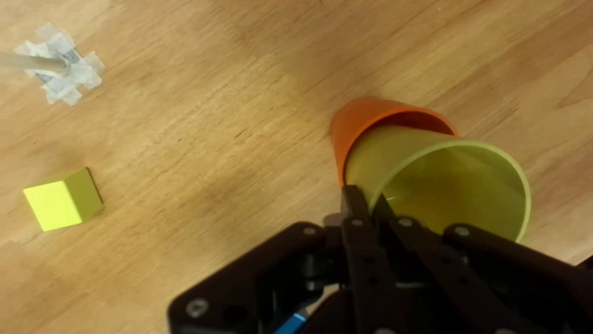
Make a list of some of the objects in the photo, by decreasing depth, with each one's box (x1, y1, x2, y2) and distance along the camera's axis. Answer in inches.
yellow cube: [23, 168, 103, 231], 9.6 in
white stick: [0, 53, 68, 74], 9.1 in

